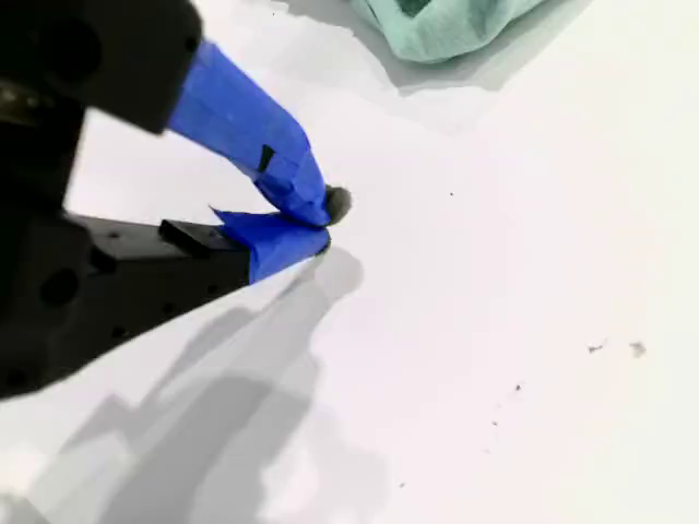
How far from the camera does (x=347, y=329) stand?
5.49 inches

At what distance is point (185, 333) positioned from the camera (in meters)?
0.157

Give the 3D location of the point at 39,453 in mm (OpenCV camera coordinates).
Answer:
(-101, 67, 146)

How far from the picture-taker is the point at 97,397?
0.496ft

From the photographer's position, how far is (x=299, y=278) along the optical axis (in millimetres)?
157

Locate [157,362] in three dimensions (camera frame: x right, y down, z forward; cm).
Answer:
(-6.9, 3.9, 15.2)

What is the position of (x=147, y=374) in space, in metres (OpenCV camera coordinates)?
(-0.071, 0.042, 0.150)

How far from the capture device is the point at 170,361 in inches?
5.95

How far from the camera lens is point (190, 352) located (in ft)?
0.496

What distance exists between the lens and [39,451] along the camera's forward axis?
14.7 cm

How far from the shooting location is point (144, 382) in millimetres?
149

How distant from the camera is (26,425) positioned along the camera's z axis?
0.153 metres
